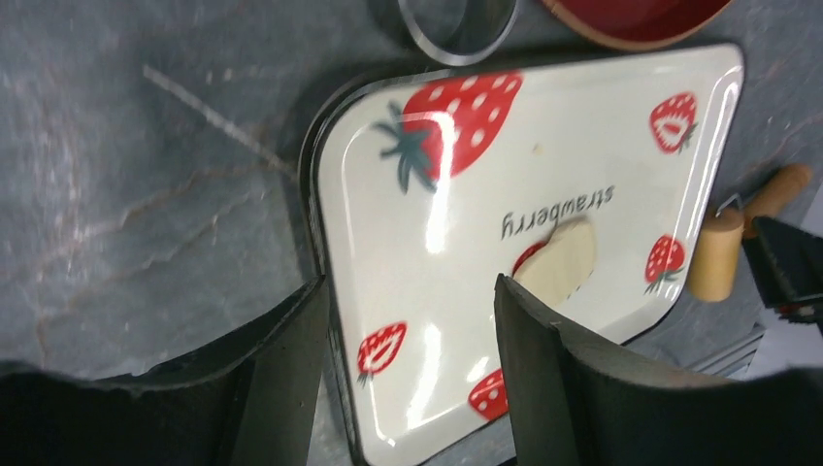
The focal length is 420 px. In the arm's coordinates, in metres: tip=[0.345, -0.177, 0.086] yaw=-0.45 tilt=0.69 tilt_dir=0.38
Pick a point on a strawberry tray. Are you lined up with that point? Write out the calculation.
Strawberry tray: pixel (461, 159)
Where the gripper would land if it went straight down: (338, 221)
Offset right in the picture ≈ 0.071 m
Offset up in the picture ≈ 0.025 m
Picture right, in the arm's axes = (cos(yaw), sin(yaw)) = (cos(-0.45), sin(-0.45)) = (0.900, -0.435)
Picture up, in the arm's axes = (-sin(yaw), cos(yaw)) = (0.435, 0.900)
Move = offset right × picture right + offset up × picture up = 0.071 × (0.900, -0.435) + 0.025 × (0.435, 0.900) = (0.075, -0.008) m
Goal = tip + move = (0.345, -0.177) + (0.075, -0.008) = (0.420, -0.185) m
Length of the move = √(0.075² + (-0.008)²) = 0.075 m
Lined up (within 0.02 m)? 0.075 ≥ 0.02, so no
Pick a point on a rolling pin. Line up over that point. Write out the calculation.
Rolling pin: pixel (709, 279)
Where the gripper would land if it went straight down: (338, 221)
Offset right in the picture ≈ 0.367 m
Offset up in the picture ≈ -0.121 m
Picture right, in the arm's axes = (cos(yaw), sin(yaw)) = (cos(-0.45), sin(-0.45)) = (0.900, -0.435)
Picture up, in the arm's axes = (-sin(yaw), cos(yaw)) = (0.435, 0.900)
Move = offset right × picture right + offset up × picture up = 0.367 × (0.900, -0.435) + (-0.121) × (0.435, 0.900) = (0.278, -0.269) m
Goal = tip + move = (0.345, -0.177) + (0.278, -0.269) = (0.623, -0.446) m
Length of the move = √(0.278² + (-0.269)²) = 0.387 m
Lined up before the move (within 0.02 m)? 0.387 ≥ 0.02, so no
